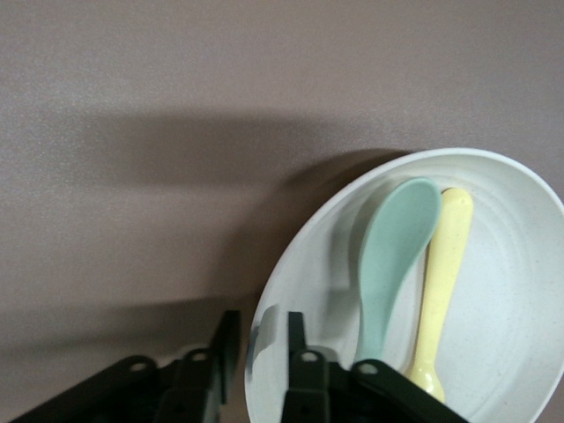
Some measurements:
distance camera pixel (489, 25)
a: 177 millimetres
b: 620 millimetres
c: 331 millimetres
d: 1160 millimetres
a
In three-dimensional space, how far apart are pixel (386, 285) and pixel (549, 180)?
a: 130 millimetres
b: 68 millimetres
a
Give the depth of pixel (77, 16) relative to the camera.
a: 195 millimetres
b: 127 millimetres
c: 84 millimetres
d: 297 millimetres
b
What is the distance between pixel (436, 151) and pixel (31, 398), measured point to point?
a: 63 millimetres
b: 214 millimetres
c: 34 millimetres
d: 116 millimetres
b
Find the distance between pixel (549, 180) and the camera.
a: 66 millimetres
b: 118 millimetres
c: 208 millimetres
c
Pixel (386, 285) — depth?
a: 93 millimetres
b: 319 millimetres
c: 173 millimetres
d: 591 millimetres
c
